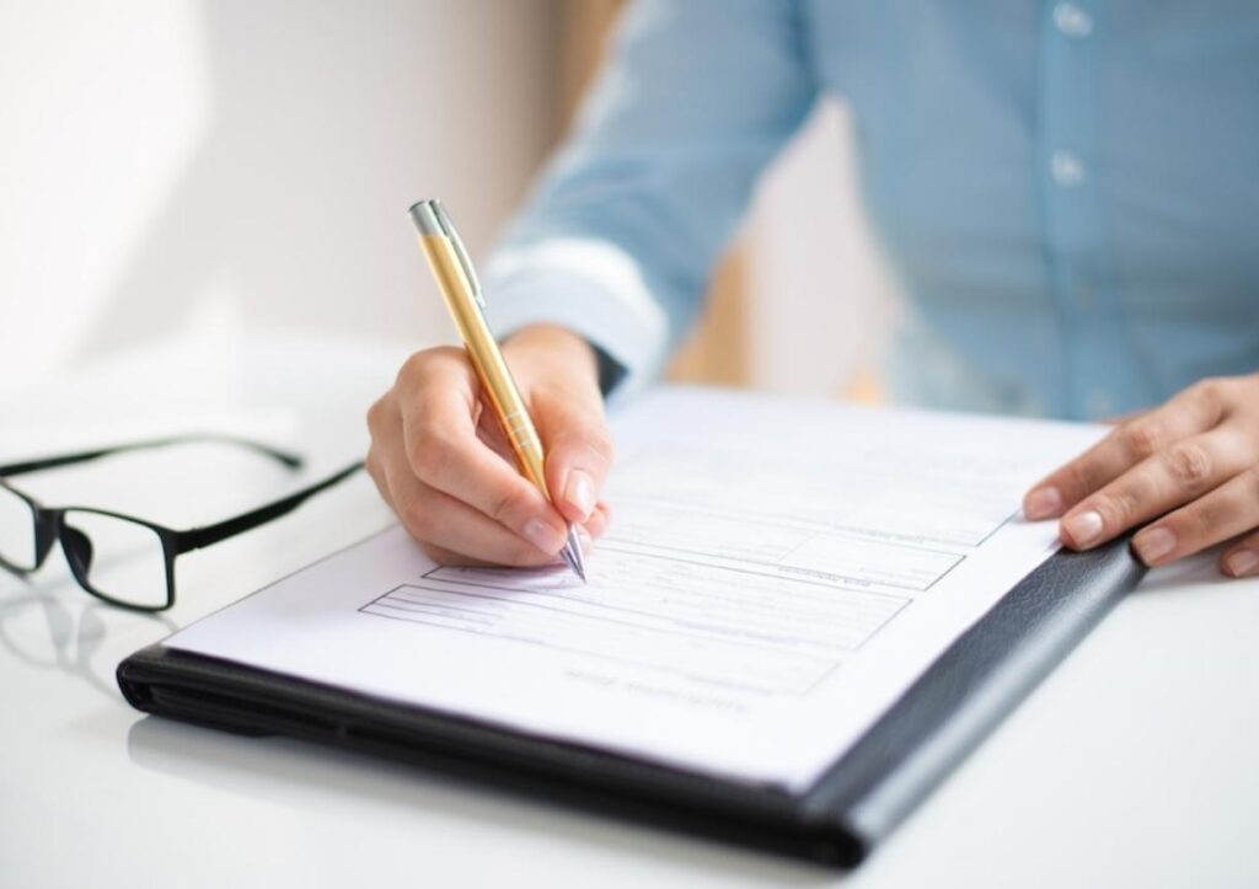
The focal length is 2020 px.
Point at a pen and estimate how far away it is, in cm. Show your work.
Pixel: (486, 348)
Edges: (422, 201), (584, 578)
Apparent size = sqrt((584 - 422)^2 + (578 - 201)^2) = 410 px
True size: about 13.8 cm
Depth = focal length * true size / apparent size = 2020 * 13.8 / 410 = 68.0 cm
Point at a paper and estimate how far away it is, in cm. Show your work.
Pixel: (695, 584)
Edges: (178, 647), (1098, 433)
Apparent size = sqrt((1098 - 178)^2 + (647 - 433)^2) = 945 px
True size: about 29.5 cm
Depth = focal length * true size / apparent size = 2020 * 29.5 / 945 = 63.1 cm
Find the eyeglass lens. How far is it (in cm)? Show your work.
Pixel: (117, 558)
Edges: (64, 519), (169, 596)
Apparent size = sqrt((169 - 64)^2 + (596 - 519)^2) = 130 px
True size: about 4.7 cm
Depth = focal length * true size / apparent size = 2020 * 4.7 / 130 = 73.0 cm
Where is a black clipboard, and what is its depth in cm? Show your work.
Pixel: (676, 790)
Edges: (140, 707), (1137, 578)
Apparent size = sqrt((1137 - 140)^2 + (707 - 578)^2) = 1005 px
True size: about 27.9 cm
Depth = focal length * true size / apparent size = 2020 * 27.9 / 1005 = 56.1 cm
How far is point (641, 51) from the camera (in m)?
1.04
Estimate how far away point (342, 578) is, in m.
0.66
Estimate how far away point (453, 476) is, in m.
0.66
